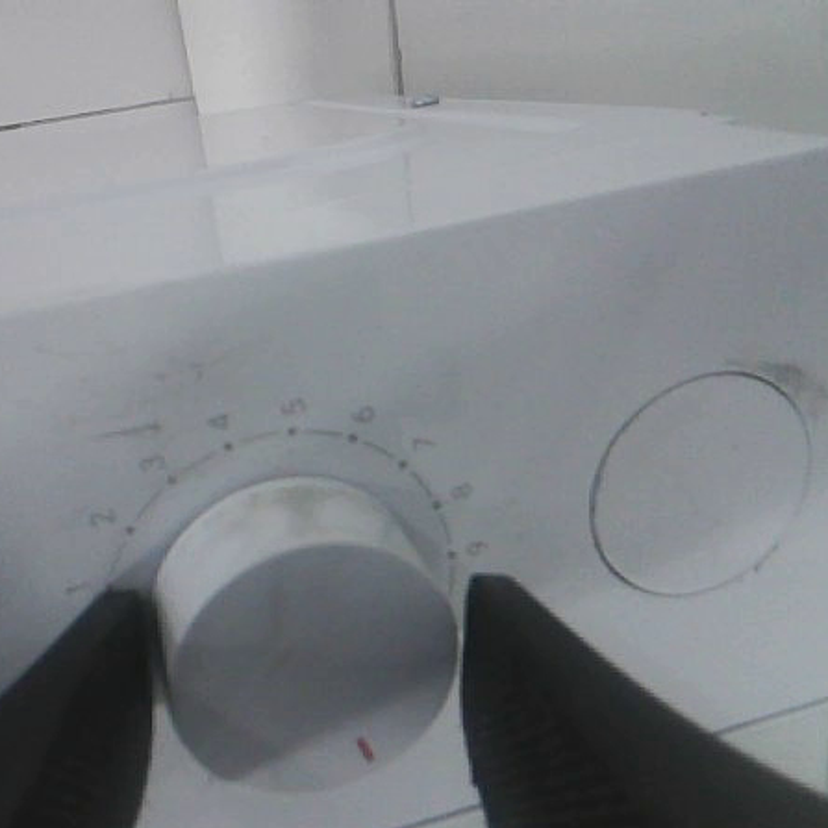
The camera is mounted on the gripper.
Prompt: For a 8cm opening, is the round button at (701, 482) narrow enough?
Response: Yes.

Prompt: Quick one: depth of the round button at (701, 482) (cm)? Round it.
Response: 13cm.

